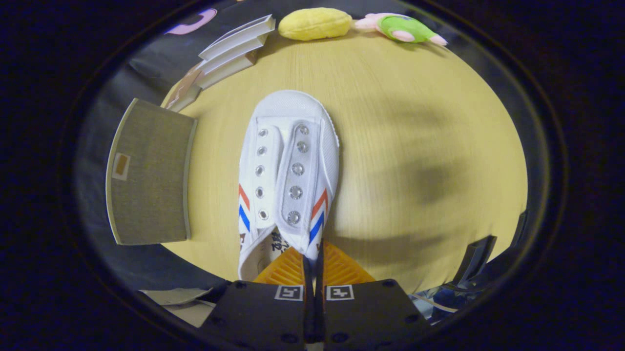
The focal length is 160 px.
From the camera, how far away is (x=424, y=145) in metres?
0.15

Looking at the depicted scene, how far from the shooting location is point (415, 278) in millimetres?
139

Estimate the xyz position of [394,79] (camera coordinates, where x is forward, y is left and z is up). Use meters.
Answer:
(0.159, -0.110, 0.166)

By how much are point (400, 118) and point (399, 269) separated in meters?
0.21

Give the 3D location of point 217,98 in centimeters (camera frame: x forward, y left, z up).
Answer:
(24.7, 20.8, 20.2)

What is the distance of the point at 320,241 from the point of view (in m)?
0.12

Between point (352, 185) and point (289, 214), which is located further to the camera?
point (352, 185)

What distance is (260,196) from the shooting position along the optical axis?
0.13 meters

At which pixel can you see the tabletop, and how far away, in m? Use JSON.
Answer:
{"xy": [390, 98], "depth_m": 0.160}

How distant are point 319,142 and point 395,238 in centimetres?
13.9

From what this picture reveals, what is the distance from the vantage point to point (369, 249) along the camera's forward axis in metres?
0.16

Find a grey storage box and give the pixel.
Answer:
(149, 170)

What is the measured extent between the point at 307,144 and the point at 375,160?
3.00 inches

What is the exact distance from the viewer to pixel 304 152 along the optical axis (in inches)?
5.00

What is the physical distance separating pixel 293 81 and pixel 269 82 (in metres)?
0.05

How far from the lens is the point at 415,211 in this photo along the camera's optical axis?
145 millimetres

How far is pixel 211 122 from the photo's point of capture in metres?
0.24

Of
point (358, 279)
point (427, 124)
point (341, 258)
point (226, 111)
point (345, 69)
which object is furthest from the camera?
point (226, 111)

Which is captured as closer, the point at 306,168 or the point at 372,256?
the point at 306,168
